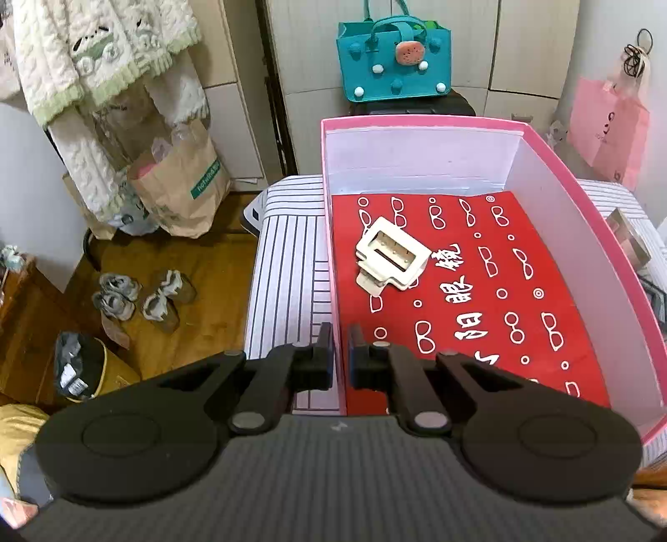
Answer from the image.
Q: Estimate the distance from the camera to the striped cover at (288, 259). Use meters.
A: 0.296 m
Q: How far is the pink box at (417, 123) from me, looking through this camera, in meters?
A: 0.255 m
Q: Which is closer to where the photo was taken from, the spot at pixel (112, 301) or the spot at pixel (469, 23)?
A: the spot at pixel (469, 23)
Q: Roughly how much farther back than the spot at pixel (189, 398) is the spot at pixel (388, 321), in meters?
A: 0.172 m
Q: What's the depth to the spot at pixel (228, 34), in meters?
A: 0.793 m
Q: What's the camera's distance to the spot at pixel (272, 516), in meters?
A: 0.035 m
